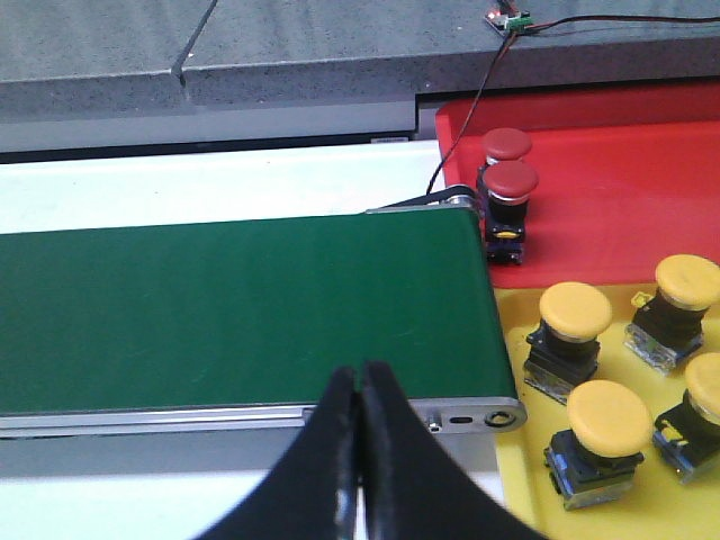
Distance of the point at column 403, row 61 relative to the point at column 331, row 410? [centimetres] 46.3 cm.
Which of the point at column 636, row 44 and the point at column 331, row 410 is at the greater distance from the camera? The point at column 636, row 44.
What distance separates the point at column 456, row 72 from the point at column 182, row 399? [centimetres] 37.5 cm.
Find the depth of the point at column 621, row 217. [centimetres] 46.1 cm.
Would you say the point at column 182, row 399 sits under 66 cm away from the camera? Yes.
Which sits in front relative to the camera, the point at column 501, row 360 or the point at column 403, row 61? The point at column 501, row 360.
